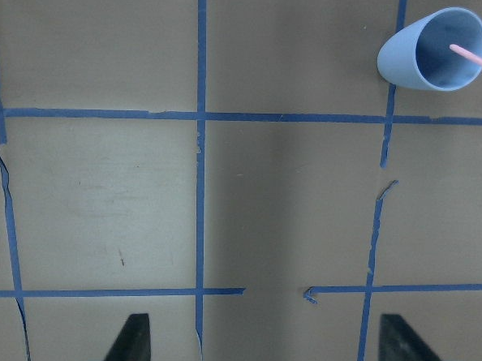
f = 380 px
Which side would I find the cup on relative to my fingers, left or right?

Right.

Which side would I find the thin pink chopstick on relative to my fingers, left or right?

Right.

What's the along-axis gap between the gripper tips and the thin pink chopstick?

Approx. 9.0 inches.

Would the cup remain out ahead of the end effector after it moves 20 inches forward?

Nope.

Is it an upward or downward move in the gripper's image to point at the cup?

Up.

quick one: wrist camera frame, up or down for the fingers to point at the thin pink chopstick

Up.

